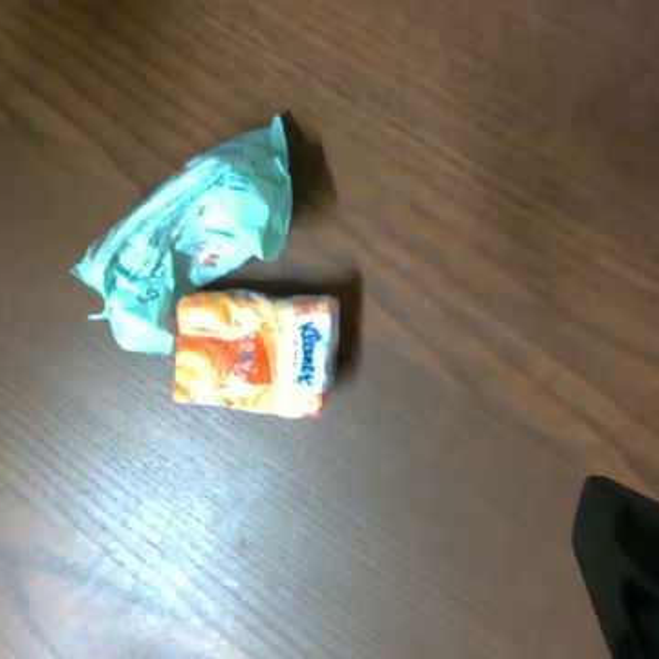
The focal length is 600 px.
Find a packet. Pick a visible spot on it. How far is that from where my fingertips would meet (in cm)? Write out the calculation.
Where the fingertips would meet: at (256, 545), depth ≈ 9.5 cm
Packet: at (257, 341), depth ≈ 26.5 cm
Forward = object depth − fingertip depth = 26.5 − 9.5 = 17.0 cm
Right of the fingertips ≈ 0.0 cm
Down from the fingertips ≈ -2.9 cm
Total distance = √(forward² + right² + down²) = √(17.0² + 0.0² + (-2.9)²) = 17.2 cm
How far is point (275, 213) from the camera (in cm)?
24.5
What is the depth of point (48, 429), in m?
0.33
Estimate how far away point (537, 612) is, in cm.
27.4
